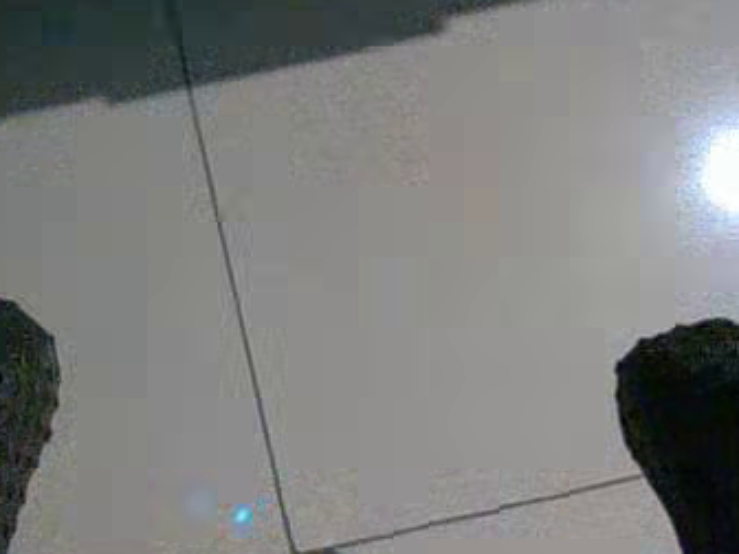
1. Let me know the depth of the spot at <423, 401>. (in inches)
25.8 inches
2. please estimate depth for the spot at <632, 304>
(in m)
0.682 meters
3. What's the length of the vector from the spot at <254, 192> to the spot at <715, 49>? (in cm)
38.5 centimeters
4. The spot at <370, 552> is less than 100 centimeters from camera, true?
yep
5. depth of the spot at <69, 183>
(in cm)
66.9 centimeters
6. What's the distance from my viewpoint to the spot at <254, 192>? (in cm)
67.6 centimeters
